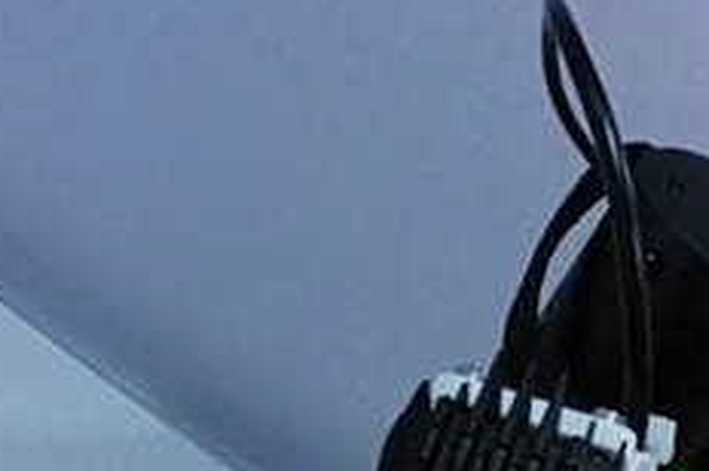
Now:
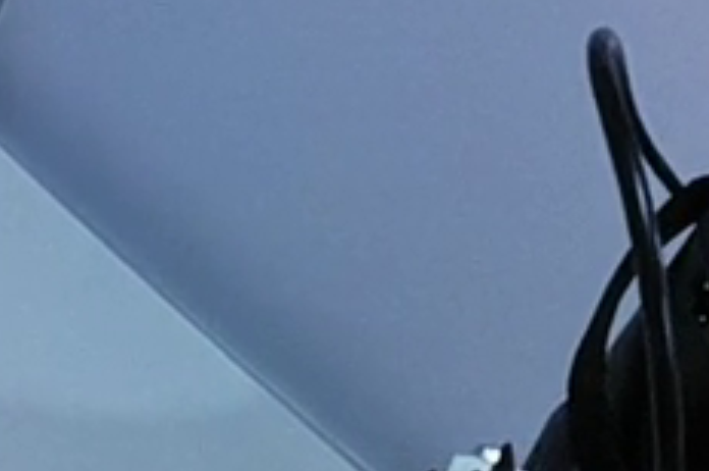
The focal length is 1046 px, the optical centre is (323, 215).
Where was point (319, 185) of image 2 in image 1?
[170, 193]
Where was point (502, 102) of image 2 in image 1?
[343, 93]
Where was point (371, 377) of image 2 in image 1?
[245, 380]
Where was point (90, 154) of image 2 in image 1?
out of view
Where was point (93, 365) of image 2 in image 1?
out of view
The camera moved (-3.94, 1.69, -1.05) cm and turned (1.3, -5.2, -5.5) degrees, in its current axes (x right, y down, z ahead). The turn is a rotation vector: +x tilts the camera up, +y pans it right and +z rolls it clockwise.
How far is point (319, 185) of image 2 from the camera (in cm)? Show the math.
Match in image 1: (170, 193)
Lens distortion: small
Corrected for the turn = (170, 193) rotated by (-1.3, 5.2, 5.5) degrees = (267, 207)
Shift in x = 267 - 319 = -52 px
Pixels from centre = 267 - 323 = -56 px
Depth = (focal length * move right - pixels from centre * move ahead) / shift = (1046 * (-3.94) - (-56) * (-1.05)) / (-52) = (-4121.24 - 58.8) / (-52) = -4180.04 / (-52) = 80.4 cm
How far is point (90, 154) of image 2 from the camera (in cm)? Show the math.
Match in image 1: out of view, so can't triangulate
Depth ~ 86.7 cm
